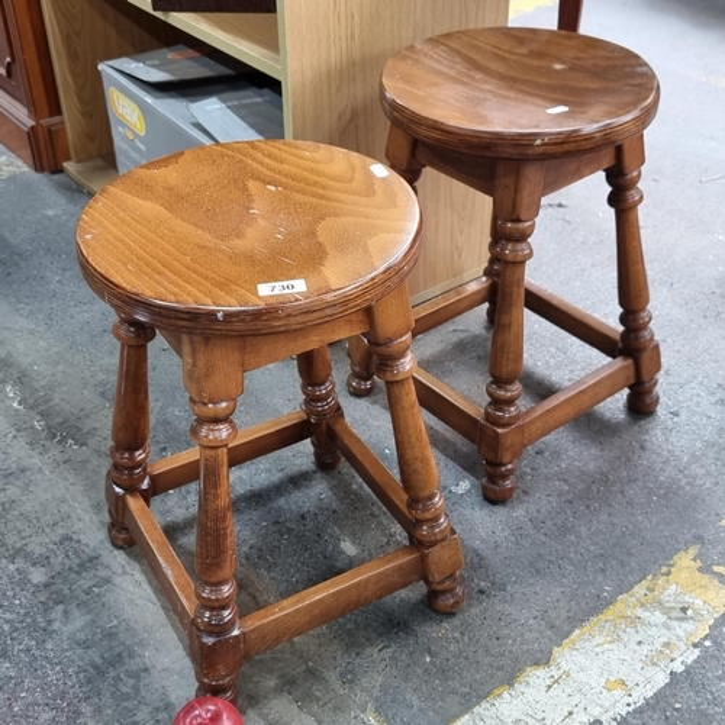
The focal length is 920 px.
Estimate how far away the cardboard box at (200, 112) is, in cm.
170.2
